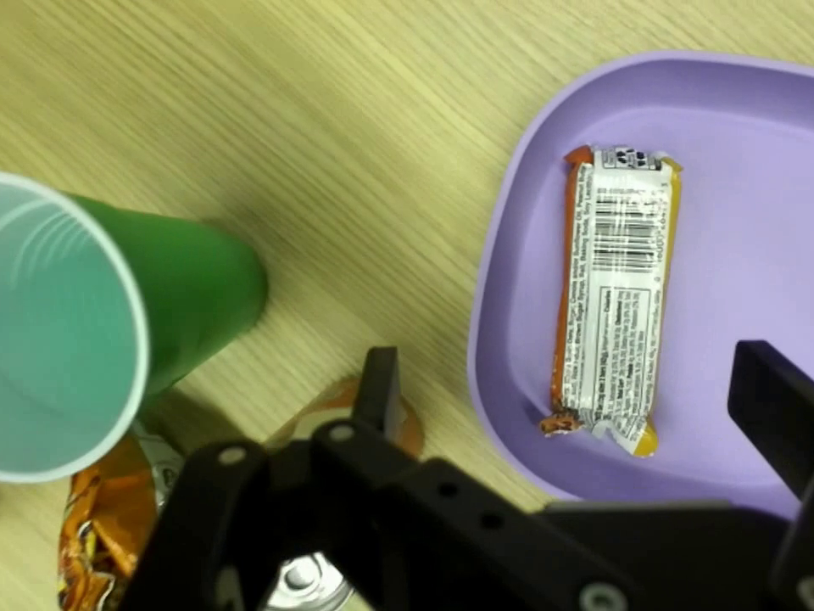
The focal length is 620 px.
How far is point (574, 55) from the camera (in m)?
0.260
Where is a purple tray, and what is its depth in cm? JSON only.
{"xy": [800, 221], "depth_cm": 25.6}
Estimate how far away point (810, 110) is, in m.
0.241
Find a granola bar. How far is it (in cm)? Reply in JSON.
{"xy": [617, 297], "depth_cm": 24.1}
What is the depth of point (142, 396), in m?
0.176
